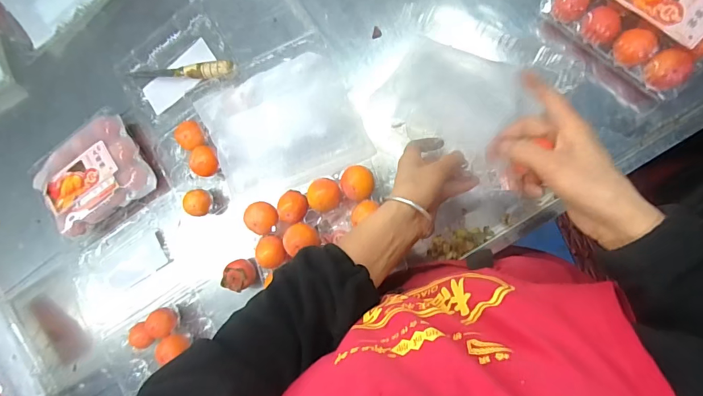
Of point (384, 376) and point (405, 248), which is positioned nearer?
point (384, 376)

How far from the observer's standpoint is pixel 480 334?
0.247 metres

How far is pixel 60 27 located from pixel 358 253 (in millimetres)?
700

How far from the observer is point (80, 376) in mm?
690

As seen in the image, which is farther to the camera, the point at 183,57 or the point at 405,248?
the point at 183,57

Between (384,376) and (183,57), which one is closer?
(384,376)

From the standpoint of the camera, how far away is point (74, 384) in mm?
692

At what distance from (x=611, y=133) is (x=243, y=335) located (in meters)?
0.502

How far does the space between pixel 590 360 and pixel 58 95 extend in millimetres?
875

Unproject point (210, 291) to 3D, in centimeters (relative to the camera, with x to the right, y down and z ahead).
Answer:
(-22.5, 14.8, 62.2)

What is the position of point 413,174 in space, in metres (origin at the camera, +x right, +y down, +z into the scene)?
(0.068, -0.025, 0.425)

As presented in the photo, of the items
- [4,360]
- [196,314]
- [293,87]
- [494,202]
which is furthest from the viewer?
[4,360]

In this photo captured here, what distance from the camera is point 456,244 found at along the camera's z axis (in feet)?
1.795

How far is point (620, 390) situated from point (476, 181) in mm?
320

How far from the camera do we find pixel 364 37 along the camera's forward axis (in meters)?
0.585

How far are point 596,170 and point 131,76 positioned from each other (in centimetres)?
70.2

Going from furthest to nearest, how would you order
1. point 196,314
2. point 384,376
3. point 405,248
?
point 196,314, point 405,248, point 384,376

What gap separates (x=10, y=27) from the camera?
70.7 centimetres

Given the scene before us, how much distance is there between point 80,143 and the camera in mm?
635

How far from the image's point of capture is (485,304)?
11.34 inches

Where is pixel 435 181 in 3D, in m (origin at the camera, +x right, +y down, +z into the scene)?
(0.091, -0.017, 0.419)

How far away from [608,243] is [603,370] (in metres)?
0.170

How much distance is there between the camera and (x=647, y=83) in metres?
0.466
